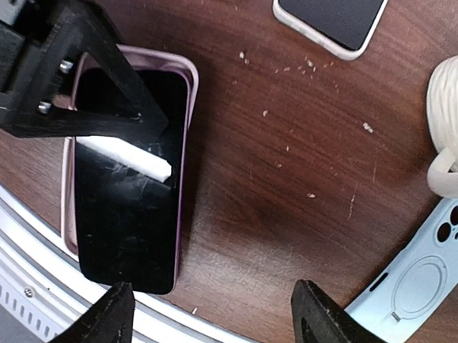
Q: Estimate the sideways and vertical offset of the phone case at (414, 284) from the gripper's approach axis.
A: 15.8 centimetres right; 6.4 centimetres down.
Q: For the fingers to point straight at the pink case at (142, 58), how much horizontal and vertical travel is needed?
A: 4.4 centimetres left; 7.9 centimetres up.
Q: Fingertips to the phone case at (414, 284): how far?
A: 17.4 centimetres.
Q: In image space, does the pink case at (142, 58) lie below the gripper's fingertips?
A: No.
